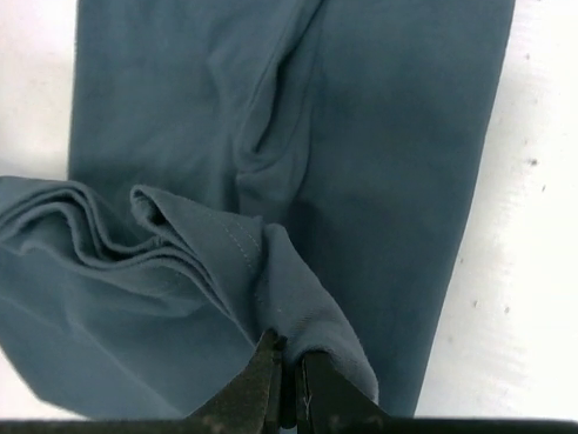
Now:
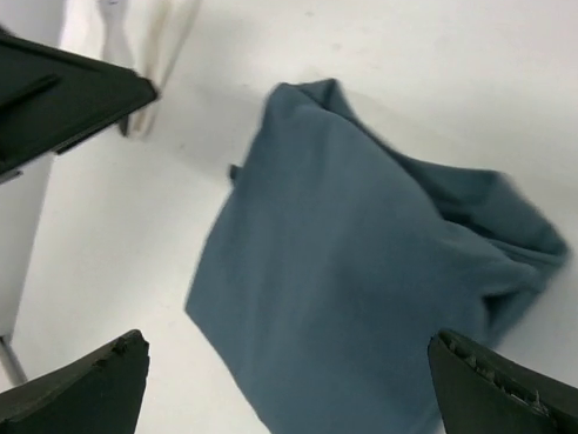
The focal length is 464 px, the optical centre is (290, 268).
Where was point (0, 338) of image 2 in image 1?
out of view
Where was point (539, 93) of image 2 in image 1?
out of view
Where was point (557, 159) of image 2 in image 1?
out of view
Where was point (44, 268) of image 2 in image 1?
out of view
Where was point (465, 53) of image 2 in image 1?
out of view
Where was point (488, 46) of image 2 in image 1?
out of view
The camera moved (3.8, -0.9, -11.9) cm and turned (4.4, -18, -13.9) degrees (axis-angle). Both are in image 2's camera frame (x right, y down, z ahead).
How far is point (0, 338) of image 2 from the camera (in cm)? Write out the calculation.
Same point in image 1: out of view, so can't triangulate
Estimated depth: about 82.5 cm
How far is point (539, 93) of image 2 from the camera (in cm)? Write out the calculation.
Same point in image 1: out of view, so can't triangulate
Estimated depth: about 24.7 cm
